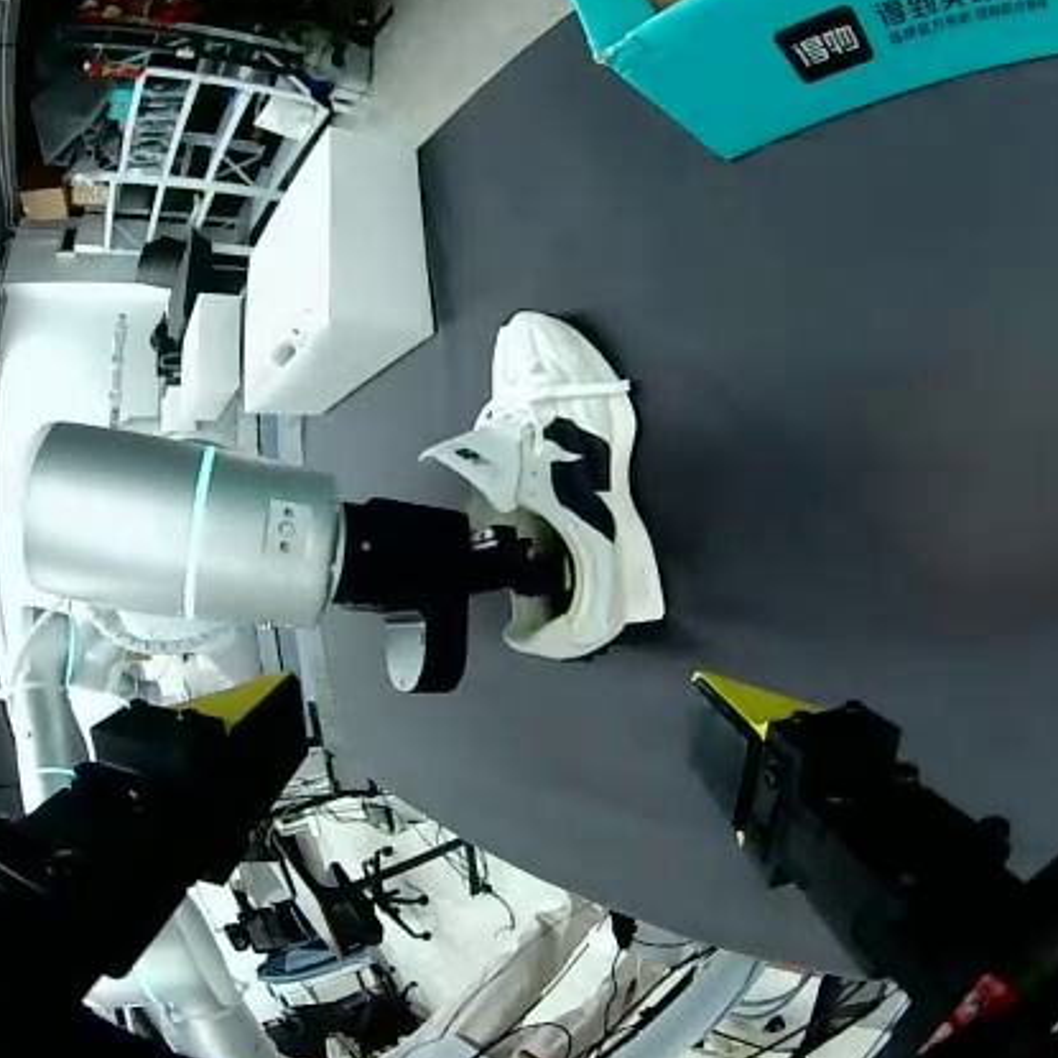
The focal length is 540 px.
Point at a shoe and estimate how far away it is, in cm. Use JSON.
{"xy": [546, 452], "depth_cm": 39.1}
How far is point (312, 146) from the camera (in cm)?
317.8
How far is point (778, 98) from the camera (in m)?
0.25
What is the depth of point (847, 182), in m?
0.26
